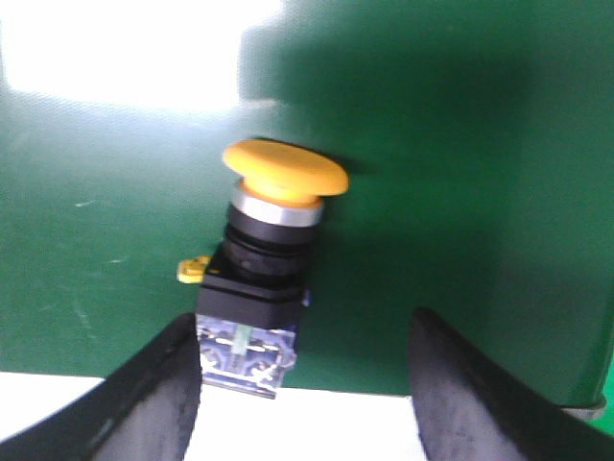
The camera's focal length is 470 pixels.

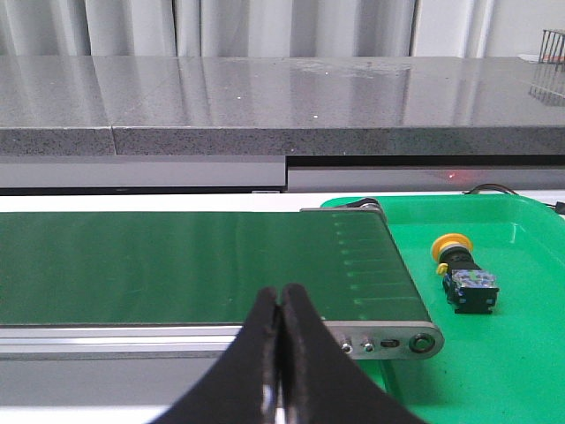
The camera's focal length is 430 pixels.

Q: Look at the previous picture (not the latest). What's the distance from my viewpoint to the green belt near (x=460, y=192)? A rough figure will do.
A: 165 mm.
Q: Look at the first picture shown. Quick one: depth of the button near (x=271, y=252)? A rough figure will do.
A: 150 mm.
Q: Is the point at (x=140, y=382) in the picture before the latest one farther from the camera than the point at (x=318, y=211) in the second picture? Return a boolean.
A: False
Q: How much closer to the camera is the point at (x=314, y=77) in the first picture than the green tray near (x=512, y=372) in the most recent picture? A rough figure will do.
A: 161 mm.
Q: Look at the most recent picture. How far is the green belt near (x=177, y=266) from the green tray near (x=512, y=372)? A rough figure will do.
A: 255 mm.
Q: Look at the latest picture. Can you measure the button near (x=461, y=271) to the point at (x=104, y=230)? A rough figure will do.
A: 310 mm.
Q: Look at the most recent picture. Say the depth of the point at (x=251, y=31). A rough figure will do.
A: 1132 mm.
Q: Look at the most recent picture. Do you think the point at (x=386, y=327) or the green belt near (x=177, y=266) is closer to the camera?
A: The point at (x=386, y=327).
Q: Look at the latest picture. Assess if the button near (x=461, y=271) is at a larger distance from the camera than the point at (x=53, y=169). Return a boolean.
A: False
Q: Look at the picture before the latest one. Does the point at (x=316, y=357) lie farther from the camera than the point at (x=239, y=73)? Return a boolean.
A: True
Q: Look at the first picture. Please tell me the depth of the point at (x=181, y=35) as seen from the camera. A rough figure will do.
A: 149 mm.
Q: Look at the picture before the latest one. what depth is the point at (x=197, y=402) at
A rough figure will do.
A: 109 mm.
